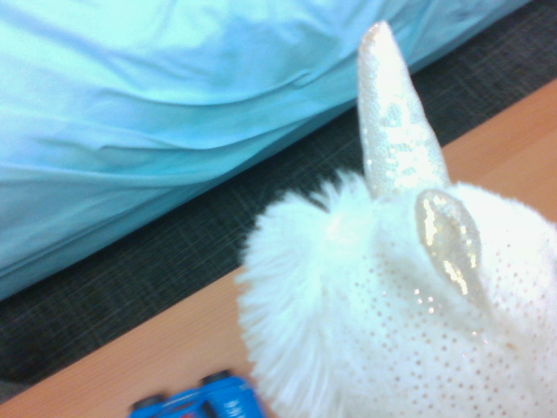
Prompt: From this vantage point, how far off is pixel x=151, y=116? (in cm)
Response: 61.3 cm, roughly.

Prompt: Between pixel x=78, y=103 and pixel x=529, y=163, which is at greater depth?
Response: Pixel x=78, y=103 is further.

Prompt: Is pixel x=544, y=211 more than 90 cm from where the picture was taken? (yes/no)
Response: No

